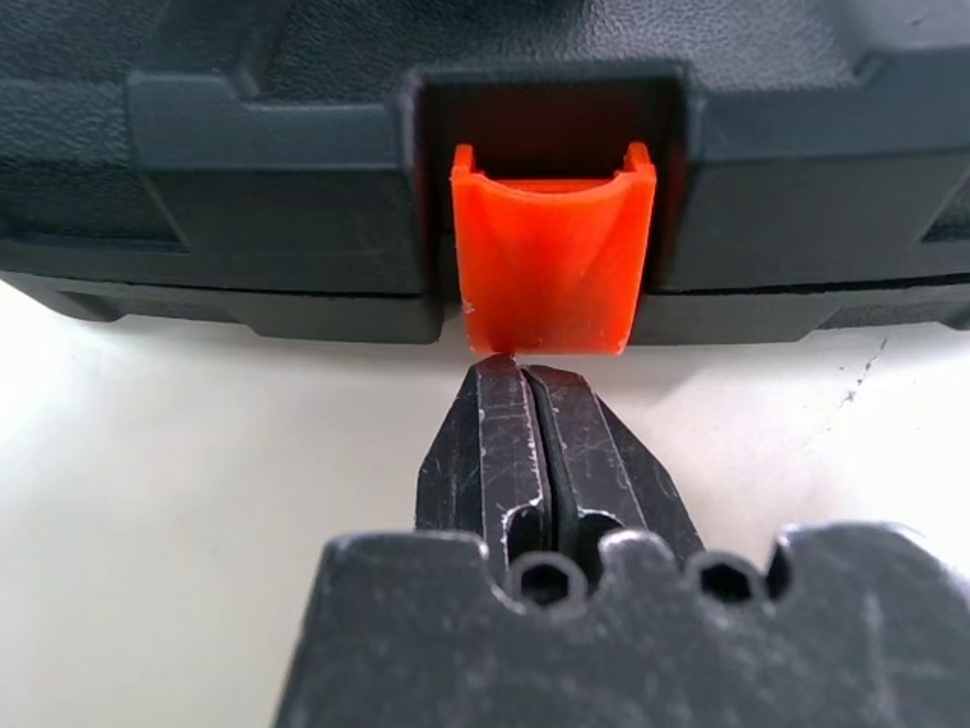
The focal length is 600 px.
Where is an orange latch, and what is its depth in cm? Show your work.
Position in the image: (555, 251)
Edges: (457, 249), (648, 247)
Span in pixels = sqrt((648 - 457)**2 + (249 - 247)**2) = 191 px
Real span ~ 2.7 cm
Depth = focal length * real span / span in pixels = 600 * 2.7 / 191 = 8.5 cm
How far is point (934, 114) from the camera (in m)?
0.07
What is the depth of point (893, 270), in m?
0.09
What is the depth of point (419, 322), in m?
0.11
